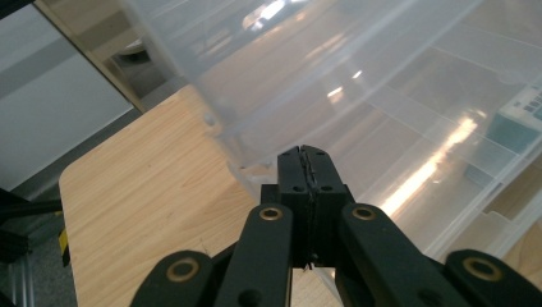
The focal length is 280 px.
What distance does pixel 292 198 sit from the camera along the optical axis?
81 millimetres

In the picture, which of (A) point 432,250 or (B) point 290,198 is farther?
(A) point 432,250

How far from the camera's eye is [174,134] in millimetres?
416

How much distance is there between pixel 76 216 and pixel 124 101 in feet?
3.69

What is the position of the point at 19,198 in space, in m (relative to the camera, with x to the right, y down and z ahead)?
(-1.002, 0.184, 1.096)

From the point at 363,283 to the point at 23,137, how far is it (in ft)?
5.17

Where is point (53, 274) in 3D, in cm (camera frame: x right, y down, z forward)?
(-84.1, 46.9, 106.1)

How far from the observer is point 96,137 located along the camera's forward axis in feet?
4.50

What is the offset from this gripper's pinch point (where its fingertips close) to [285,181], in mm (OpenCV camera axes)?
(-5, 2, -25)

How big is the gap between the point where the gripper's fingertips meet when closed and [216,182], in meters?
0.25

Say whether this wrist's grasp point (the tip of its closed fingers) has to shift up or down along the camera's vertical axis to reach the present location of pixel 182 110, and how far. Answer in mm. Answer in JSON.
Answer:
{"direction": "up", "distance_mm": 74}

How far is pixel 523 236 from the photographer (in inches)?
9.11

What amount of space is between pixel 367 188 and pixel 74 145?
1493 millimetres

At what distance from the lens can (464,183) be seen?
0.851ft

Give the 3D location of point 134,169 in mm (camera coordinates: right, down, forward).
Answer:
(-197, 24, 398)

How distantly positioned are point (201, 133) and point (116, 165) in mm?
138

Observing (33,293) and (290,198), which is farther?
(33,293)

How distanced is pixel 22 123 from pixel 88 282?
1.22 meters

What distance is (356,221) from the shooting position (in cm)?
6.9

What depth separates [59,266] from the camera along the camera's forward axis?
107.1 centimetres

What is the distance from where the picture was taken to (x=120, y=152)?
426 millimetres

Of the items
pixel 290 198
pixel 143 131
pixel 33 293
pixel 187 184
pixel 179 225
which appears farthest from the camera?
pixel 33 293

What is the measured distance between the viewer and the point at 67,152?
1.33 metres

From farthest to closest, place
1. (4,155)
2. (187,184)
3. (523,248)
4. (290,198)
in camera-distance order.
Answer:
(4,155)
(187,184)
(523,248)
(290,198)

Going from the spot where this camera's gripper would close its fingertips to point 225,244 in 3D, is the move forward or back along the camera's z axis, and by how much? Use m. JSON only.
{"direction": "forward", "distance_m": 0.185}

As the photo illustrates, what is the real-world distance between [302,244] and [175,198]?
0.30 meters

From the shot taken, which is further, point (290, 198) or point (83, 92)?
point (83, 92)
